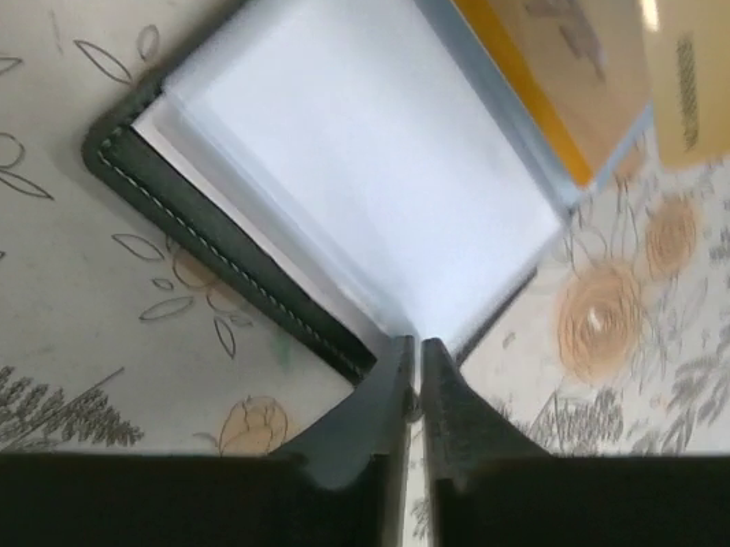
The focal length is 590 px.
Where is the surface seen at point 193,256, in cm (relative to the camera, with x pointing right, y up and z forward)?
(-3.6, 0.4, 13.0)

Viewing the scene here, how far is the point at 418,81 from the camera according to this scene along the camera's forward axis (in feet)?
0.45

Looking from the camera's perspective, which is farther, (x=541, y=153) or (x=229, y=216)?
(x=541, y=153)

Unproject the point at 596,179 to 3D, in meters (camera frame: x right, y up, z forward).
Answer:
(0.070, 0.028, 0.172)

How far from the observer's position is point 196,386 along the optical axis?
0.456ft

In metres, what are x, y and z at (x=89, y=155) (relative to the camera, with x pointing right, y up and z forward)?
(-0.053, 0.023, 0.121)

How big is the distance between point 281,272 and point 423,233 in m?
0.04

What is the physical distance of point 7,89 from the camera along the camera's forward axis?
0.378 feet

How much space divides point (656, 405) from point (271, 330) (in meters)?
0.15

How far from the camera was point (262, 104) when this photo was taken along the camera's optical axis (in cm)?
12.6

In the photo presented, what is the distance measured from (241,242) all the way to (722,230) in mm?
182

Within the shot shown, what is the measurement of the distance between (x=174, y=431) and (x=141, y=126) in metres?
0.07

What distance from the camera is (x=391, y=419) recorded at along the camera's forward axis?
9.3 centimetres

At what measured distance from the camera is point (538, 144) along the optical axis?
155mm

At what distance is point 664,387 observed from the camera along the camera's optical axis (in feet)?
0.69

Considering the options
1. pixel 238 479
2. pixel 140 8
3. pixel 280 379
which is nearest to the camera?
pixel 238 479

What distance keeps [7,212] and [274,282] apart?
52 mm

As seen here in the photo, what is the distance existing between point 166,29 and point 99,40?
0.51 inches

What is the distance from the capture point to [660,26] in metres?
0.10

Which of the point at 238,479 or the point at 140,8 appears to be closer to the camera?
the point at 238,479

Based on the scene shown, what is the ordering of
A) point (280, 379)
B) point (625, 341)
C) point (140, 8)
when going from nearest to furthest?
point (140, 8) < point (280, 379) < point (625, 341)

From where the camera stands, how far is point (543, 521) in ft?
0.10

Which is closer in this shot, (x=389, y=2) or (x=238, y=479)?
(x=238, y=479)
